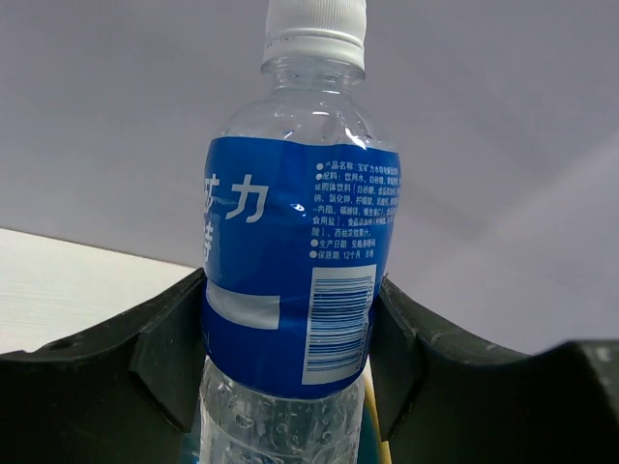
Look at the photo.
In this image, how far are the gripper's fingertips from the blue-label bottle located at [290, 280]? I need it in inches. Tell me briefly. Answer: My estimate: 2.1 inches.
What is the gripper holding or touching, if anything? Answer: It is holding a clear plastic bottle with a blue label and a white cap.
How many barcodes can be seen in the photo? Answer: One barcode.
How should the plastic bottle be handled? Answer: Grip it gently but firmly, without crushing its thin sides.
